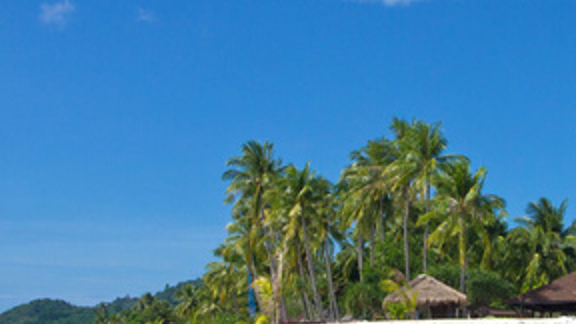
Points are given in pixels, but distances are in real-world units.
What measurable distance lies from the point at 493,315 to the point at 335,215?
12.4 meters

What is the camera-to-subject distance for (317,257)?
55.6 m

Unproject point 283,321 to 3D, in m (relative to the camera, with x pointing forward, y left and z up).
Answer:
(49.60, 0.23, -9.06)

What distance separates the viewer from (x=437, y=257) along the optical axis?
180 feet

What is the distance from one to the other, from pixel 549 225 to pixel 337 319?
62.3 ft

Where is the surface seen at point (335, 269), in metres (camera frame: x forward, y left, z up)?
(57.69, -3.15, -7.15)

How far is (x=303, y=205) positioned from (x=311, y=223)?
1.50 meters

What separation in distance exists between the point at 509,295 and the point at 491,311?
2065mm

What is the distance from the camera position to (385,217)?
53.8 m

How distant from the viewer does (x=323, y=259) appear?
56.1m

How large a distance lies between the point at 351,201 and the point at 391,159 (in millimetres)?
5731

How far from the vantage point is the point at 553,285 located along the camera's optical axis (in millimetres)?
46397

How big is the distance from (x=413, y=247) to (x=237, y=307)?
75.3ft

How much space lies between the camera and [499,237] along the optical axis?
5407cm

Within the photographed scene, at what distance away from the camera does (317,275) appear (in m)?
56.2

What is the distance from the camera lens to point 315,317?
53.2 meters

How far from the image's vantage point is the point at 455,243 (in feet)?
173

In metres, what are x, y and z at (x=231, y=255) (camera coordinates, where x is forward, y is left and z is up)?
(68.81, 4.29, -7.30)
